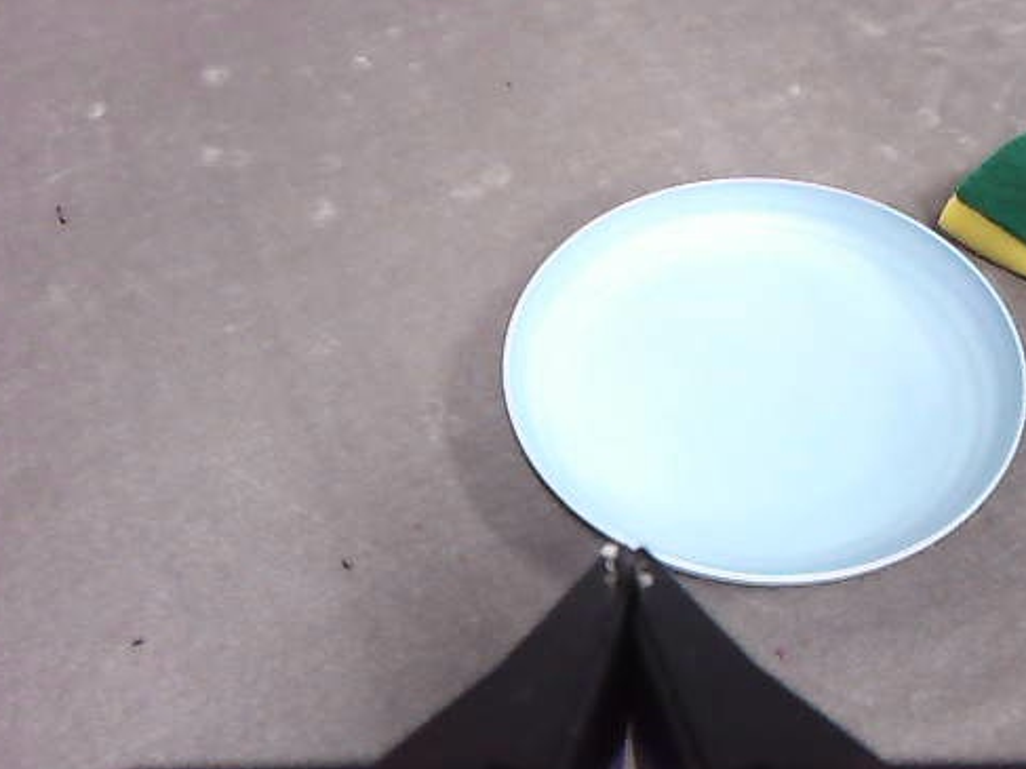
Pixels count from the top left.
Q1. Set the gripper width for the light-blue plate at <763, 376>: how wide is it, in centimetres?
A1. Maybe 20.3 cm.

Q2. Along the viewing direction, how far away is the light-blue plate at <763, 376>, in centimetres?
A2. Close to 39.5 cm.

